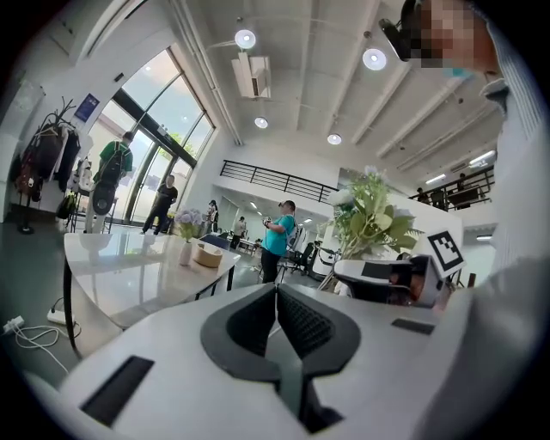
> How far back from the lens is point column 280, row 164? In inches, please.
The camera is 237.5 in from point column 280, row 164.
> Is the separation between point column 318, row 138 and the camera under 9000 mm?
yes
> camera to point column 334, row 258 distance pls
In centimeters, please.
About 423.5 cm.
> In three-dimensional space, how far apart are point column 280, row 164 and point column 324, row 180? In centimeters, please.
~226.1 cm
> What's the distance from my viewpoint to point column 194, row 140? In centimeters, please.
Looks like 414.3 cm.
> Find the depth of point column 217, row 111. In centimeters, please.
415.2 cm or so.
